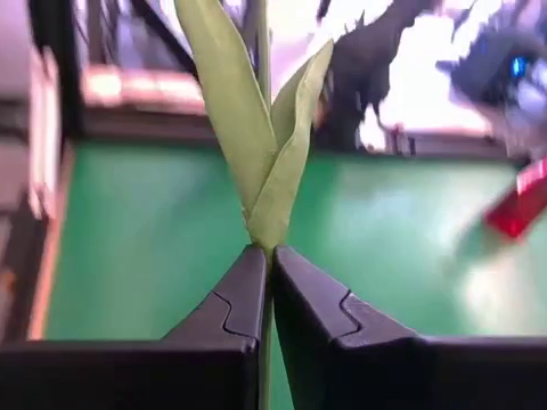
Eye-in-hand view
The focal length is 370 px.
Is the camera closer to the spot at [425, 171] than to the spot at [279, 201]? no
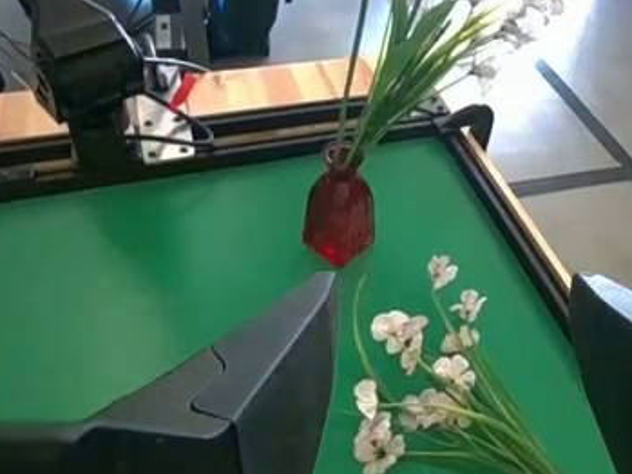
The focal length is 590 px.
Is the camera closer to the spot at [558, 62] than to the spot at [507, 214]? no
